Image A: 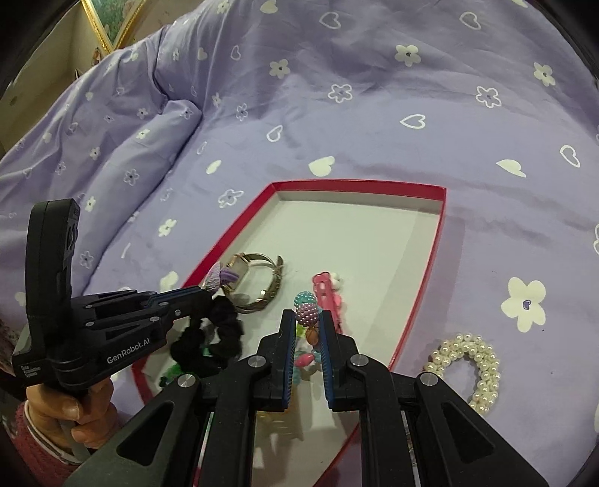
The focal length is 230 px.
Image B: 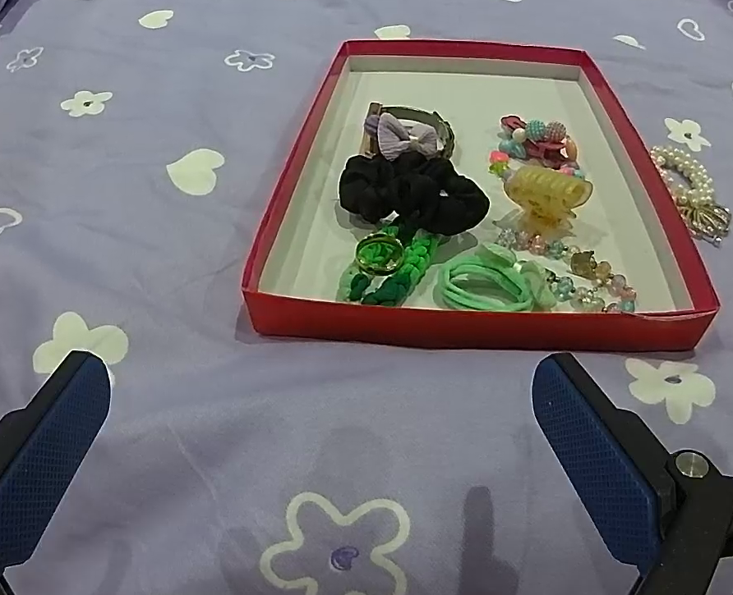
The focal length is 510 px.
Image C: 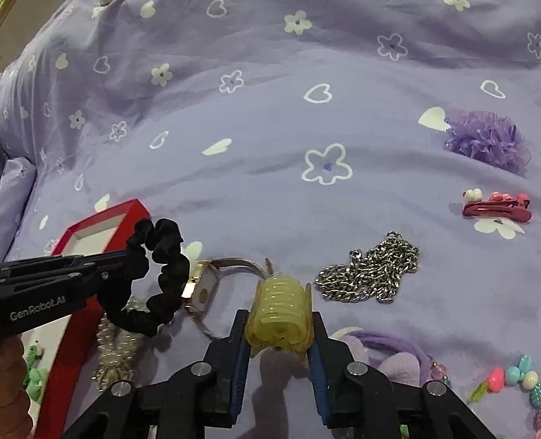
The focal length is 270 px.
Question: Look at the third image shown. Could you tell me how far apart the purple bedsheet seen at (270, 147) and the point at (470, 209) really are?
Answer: ~19.3 cm

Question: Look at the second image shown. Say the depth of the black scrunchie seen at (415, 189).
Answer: Around 24.4 cm.

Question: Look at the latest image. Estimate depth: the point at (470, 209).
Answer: Its depth is about 14.7 cm.

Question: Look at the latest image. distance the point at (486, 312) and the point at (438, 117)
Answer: roughly 21.5 cm

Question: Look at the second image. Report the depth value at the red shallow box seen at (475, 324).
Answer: Estimated at 19.9 cm.

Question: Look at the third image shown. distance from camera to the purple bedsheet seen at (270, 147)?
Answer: Roughly 26.8 cm from the viewpoint.

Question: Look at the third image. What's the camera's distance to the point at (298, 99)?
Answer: It's about 31.7 cm away.

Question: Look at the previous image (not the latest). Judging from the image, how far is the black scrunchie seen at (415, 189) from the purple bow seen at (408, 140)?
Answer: That's roughly 6.2 cm.

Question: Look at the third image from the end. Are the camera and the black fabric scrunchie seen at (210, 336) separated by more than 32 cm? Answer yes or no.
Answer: No.

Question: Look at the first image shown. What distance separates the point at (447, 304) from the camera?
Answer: It's about 13.5 cm away.

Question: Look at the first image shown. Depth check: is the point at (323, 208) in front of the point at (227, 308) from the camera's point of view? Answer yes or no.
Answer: No.

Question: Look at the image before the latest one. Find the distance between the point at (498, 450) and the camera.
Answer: It's about 15.7 cm away.

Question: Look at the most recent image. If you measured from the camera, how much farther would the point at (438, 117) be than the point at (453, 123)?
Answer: The gap is 4.4 cm.

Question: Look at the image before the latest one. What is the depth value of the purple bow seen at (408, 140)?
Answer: Somewhere near 29.2 cm.

